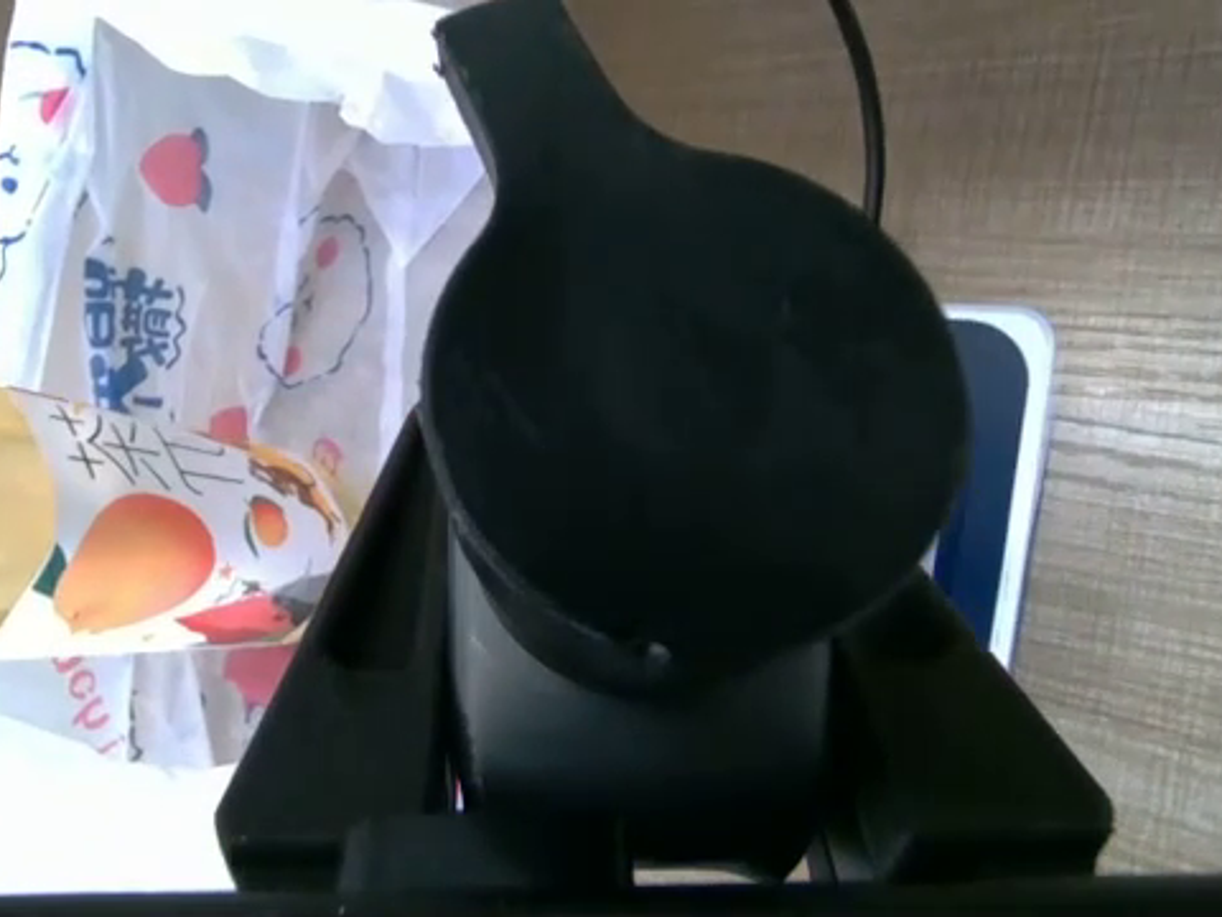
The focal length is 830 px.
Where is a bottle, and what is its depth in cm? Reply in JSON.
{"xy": [3, 523], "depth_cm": 18.8}
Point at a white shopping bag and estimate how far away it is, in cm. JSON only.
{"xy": [240, 194], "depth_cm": 32.6}
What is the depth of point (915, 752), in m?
0.074
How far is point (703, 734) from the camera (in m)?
0.072
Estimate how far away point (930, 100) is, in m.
0.239
